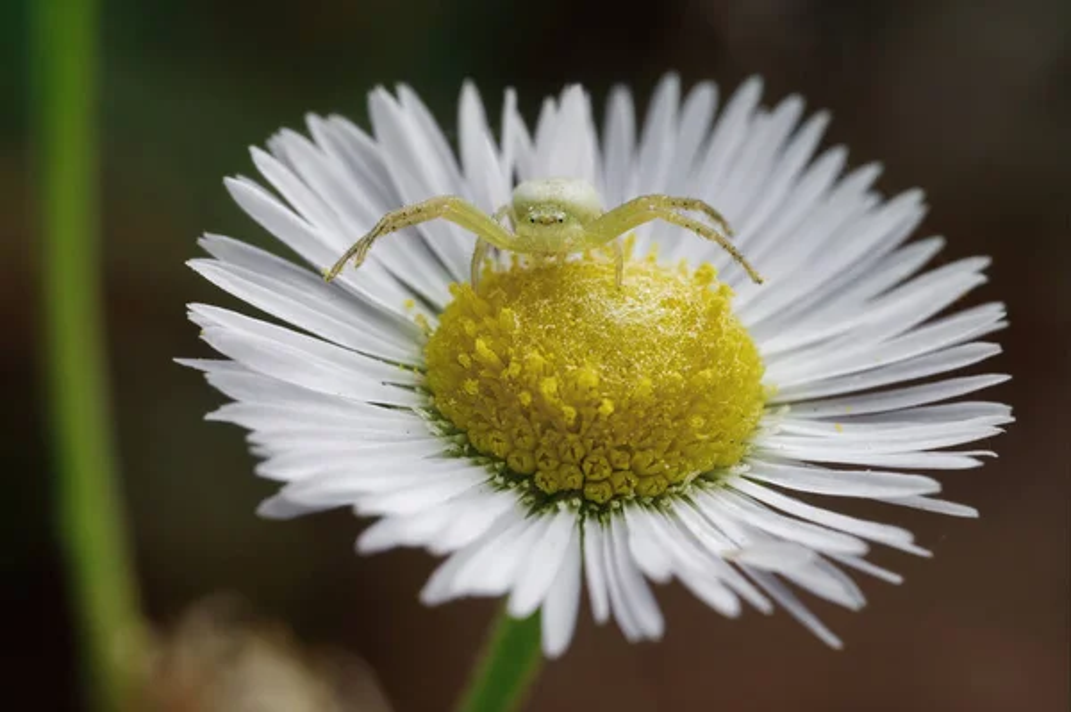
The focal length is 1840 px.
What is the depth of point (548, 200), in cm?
4.0
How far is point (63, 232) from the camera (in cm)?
4.8
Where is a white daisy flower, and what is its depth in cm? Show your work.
Location: (600, 363)
Edge pixels: (193, 313), (1007, 413)
Apparent size = sqrt((1007 - 193)^2 + (413 - 313)^2) = 820 px
True size ≈ 1.7 cm
Distance from the camera = focal length * true size / apparent size = 1840 * 1.7 / 820 = 3.8 cm
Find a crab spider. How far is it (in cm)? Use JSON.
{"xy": [552, 222], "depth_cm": 4.0}
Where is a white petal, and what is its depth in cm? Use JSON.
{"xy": [889, 373], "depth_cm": 4.1}
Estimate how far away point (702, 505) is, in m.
0.04
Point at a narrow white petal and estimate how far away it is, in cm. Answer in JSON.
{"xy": [868, 443], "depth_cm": 3.9}
